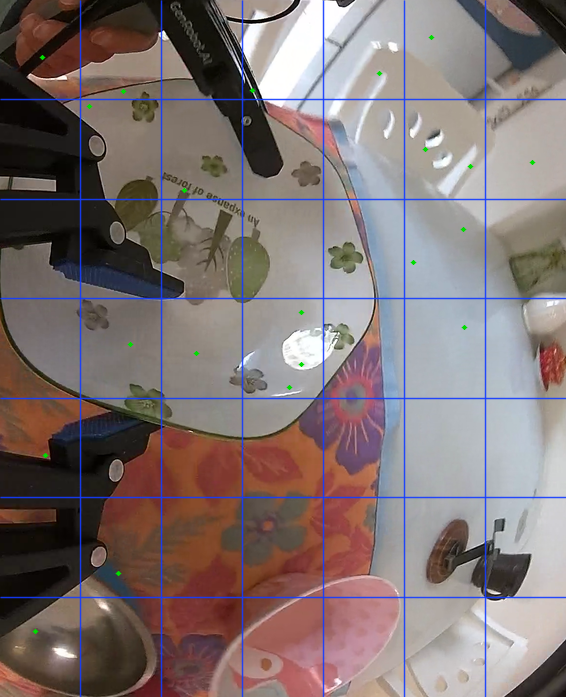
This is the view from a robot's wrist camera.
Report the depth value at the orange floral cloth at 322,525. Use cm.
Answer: Approximately 19.9 centimeters
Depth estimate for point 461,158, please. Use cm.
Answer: Approximately 46.3 centimeters
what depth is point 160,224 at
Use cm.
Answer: Approximately 12.7 centimeters
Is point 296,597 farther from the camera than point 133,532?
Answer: No
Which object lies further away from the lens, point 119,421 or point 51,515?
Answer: Point 51,515
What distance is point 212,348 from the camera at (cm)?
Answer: Approximately 12.7 centimeters
